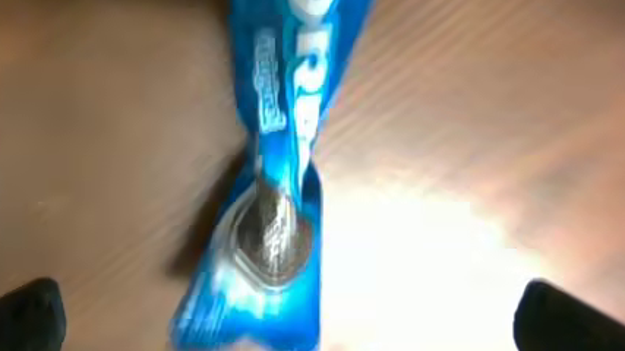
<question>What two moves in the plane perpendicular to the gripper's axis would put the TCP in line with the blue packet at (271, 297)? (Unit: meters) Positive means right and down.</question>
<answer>-0.005, 0.054</answer>
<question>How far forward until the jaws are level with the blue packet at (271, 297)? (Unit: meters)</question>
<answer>0.056</answer>
